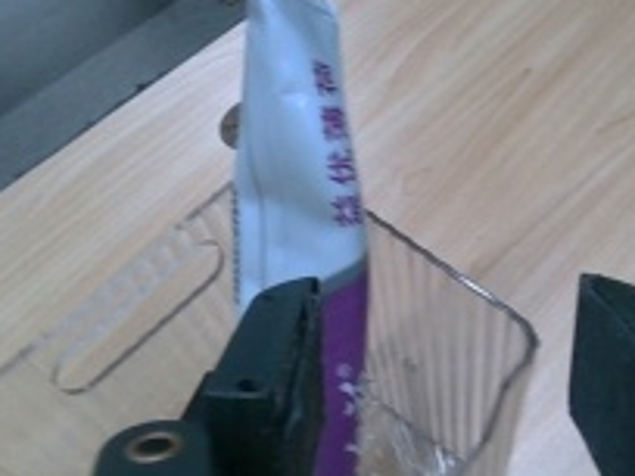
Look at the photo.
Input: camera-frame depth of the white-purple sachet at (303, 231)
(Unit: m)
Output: I'd say 0.164 m.
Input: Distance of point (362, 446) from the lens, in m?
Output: Its depth is about 0.247 m.
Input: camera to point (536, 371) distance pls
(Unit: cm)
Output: 25.5 cm.
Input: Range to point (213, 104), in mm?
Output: Close to 404 mm.
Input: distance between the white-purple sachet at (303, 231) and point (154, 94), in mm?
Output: ~284 mm
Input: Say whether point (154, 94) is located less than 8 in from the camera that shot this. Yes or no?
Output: No.
